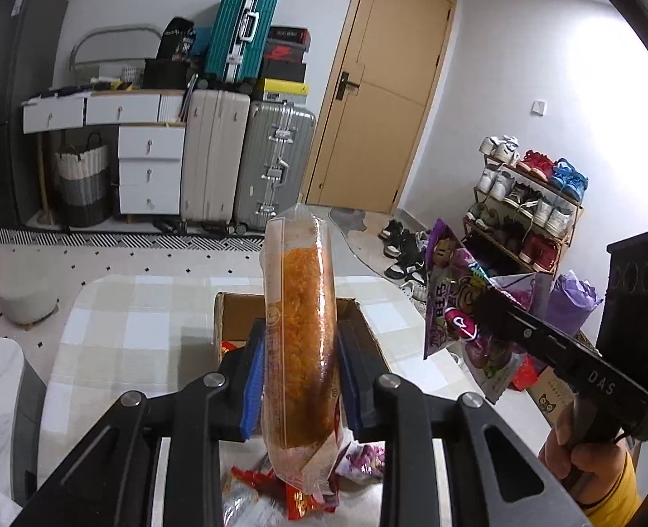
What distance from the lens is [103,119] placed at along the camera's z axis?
0.899 m

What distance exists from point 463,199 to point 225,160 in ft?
5.955

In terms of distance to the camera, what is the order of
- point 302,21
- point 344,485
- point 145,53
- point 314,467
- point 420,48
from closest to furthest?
point 314,467, point 344,485, point 145,53, point 302,21, point 420,48

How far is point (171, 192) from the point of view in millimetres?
1305

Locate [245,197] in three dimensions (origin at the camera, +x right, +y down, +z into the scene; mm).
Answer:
(-427, -359, 1461)

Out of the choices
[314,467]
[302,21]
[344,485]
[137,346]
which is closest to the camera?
[314,467]

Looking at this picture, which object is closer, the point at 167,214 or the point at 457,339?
the point at 457,339

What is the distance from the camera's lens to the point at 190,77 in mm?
1057

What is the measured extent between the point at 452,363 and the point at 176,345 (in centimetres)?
54.0

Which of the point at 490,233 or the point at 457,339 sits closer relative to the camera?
the point at 457,339

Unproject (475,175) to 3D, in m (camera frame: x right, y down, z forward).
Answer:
(1.228, -0.693, 1.932)

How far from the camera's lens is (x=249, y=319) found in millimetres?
392

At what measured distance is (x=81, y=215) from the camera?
1.115 meters

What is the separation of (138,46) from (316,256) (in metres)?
1.898

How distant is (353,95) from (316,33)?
580 millimetres

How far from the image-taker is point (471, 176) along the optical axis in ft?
6.446

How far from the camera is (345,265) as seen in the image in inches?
64.48

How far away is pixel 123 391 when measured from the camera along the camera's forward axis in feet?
0.955

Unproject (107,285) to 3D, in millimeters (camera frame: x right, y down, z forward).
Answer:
(-423, 45, 429)

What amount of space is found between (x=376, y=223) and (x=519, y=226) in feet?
3.898

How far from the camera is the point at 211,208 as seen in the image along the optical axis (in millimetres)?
1433

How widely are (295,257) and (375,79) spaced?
2.294 m

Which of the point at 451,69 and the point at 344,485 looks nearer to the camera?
the point at 344,485
